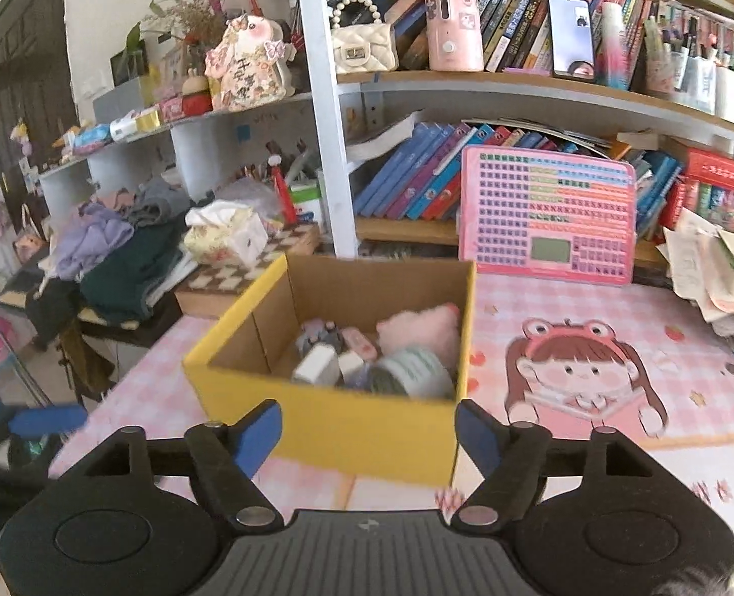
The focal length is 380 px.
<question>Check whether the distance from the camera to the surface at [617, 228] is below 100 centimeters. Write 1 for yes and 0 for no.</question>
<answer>1</answer>
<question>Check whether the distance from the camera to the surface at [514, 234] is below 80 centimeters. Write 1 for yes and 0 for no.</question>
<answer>1</answer>
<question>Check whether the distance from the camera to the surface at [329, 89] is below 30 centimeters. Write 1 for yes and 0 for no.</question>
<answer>0</answer>
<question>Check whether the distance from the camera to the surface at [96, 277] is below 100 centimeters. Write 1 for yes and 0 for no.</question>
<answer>1</answer>
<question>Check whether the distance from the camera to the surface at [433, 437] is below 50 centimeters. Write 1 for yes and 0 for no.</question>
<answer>1</answer>
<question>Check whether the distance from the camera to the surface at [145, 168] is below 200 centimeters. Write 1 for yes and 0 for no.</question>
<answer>1</answer>
